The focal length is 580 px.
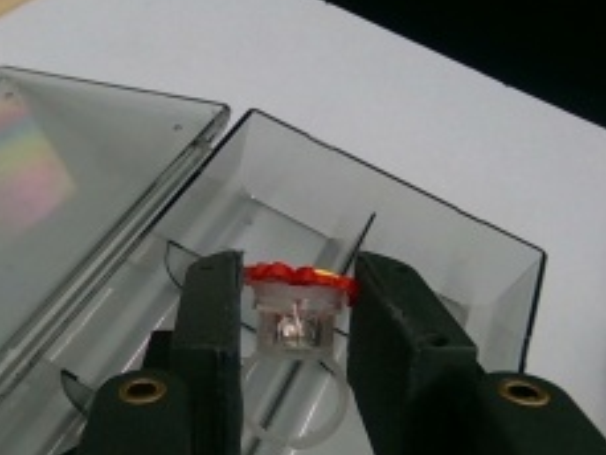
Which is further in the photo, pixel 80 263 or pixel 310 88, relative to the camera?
pixel 310 88

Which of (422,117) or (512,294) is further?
(422,117)

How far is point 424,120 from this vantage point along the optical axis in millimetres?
327

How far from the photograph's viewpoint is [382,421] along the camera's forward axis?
0.087 metres

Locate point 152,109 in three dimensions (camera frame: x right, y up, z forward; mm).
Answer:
(-61, 48, 231)

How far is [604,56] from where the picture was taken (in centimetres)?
37.9

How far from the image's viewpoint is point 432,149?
31.2 cm

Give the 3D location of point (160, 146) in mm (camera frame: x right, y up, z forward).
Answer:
(-54, 30, 212)

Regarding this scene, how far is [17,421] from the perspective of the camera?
0.148m

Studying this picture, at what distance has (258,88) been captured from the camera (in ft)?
1.013

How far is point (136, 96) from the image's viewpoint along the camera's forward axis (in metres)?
0.238

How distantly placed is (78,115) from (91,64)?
2.52 inches

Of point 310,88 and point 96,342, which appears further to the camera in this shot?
point 310,88

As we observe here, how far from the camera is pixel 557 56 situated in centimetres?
38.6

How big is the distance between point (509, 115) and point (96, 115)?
0.769ft

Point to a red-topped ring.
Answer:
(295, 310)

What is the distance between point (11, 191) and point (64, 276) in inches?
2.45

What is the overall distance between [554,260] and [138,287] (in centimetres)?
19.5
